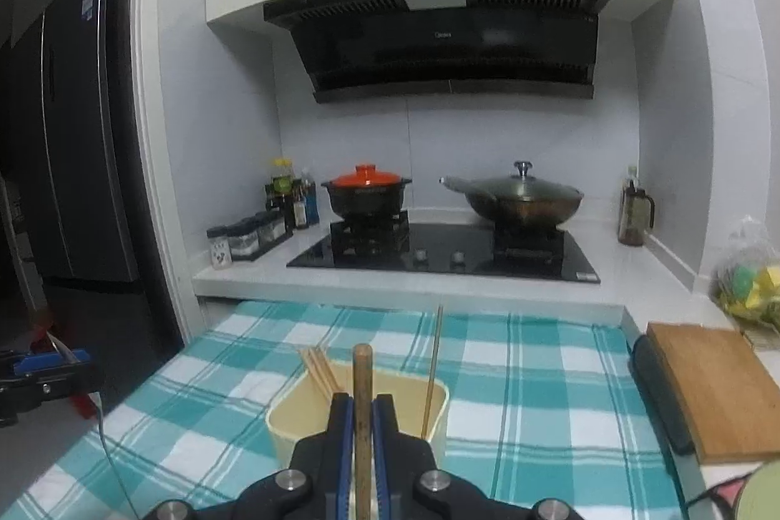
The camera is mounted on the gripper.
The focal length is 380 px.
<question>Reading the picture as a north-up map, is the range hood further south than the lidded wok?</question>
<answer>no</answer>
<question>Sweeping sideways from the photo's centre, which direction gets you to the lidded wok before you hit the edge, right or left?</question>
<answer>right</answer>
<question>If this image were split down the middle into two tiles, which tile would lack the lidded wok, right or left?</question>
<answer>left</answer>
